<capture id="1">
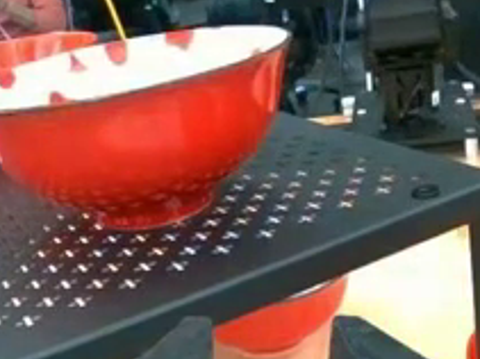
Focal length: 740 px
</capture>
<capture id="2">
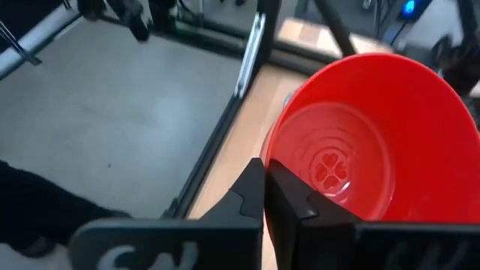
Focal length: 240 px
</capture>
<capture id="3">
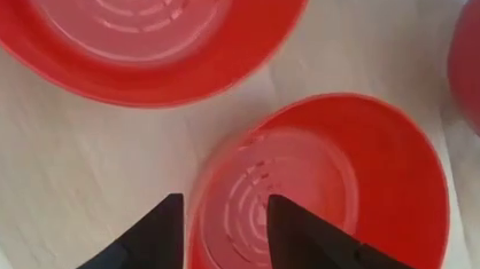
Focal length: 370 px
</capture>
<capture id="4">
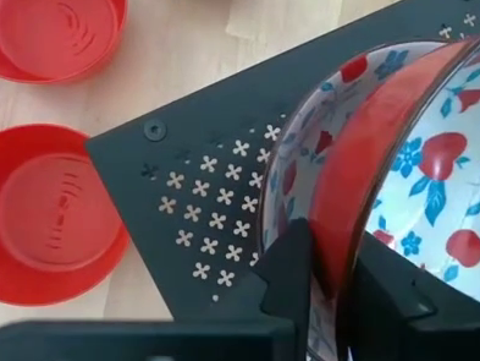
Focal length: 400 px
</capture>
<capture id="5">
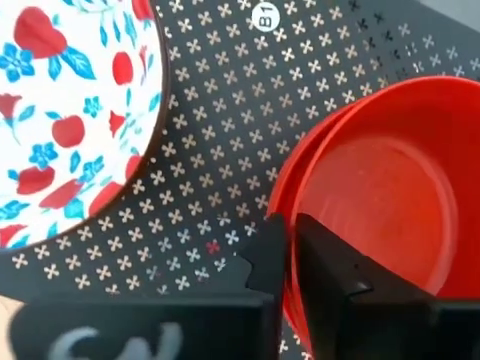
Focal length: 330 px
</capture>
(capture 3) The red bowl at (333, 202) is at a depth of 19.6 centimetres.
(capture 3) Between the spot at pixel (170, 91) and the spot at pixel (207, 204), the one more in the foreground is the spot at pixel (170, 91).
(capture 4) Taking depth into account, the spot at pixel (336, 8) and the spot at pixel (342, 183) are 31.6 centimetres apart.
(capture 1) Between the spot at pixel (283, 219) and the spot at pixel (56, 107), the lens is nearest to the spot at pixel (56, 107).
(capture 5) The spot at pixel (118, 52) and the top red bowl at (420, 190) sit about 15.1 centimetres from each other.
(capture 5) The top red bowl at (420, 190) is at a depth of 15.2 centimetres.
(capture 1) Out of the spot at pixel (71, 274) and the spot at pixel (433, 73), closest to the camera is the spot at pixel (71, 274).
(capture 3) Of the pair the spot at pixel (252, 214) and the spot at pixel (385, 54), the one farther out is the spot at pixel (385, 54).
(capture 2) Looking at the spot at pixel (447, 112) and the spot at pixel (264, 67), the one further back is the spot at pixel (264, 67).
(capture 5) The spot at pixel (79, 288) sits 17.7 centimetres from the camera.
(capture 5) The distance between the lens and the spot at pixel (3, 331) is 17.9 centimetres.
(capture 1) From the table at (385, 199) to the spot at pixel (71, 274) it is 11.1 centimetres.
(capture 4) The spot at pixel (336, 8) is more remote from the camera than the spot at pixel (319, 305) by 26.5 centimetres.
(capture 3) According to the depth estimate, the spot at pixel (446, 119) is 23.4 centimetres from the camera.
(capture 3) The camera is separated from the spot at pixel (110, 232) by 16.3 centimetres.
